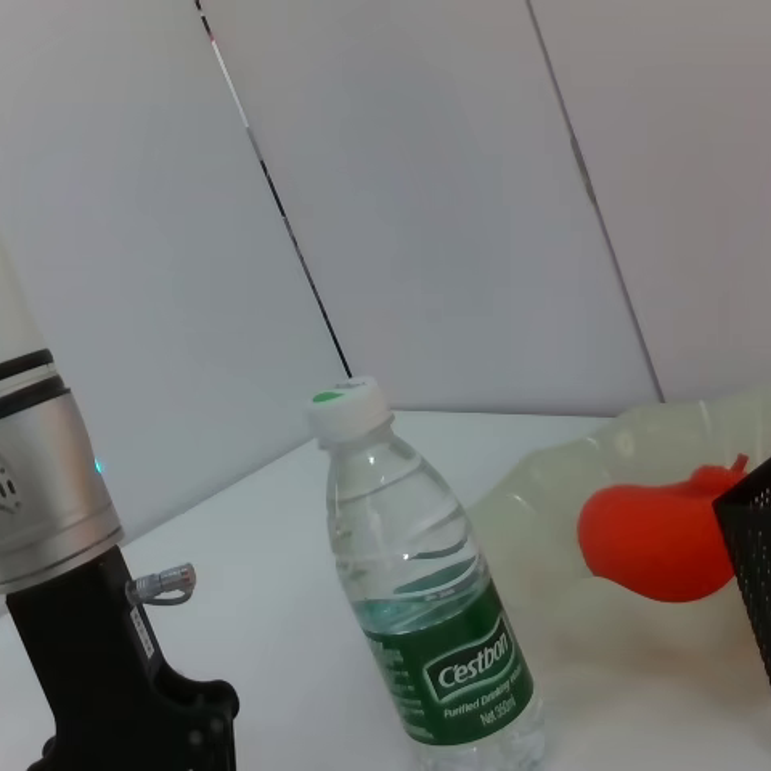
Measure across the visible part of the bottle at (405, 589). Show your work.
Actual size ≈ 5.8 cm
Opposite edges: (353, 611), (484, 557)
Apparent size = √((484 - 353)² + (611 - 557)²) = 142 px
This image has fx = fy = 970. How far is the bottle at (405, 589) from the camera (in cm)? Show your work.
Distance = focal length · actual size / apparent size = 970 · 5.8 / 142 = 39.6 cm
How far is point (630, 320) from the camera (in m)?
0.716
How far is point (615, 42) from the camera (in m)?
0.623
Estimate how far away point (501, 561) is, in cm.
53.6
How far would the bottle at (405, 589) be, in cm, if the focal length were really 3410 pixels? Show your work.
Distance = focal length · actual size / apparent size = 3410 · 5.8 / 142 = 139.3 cm
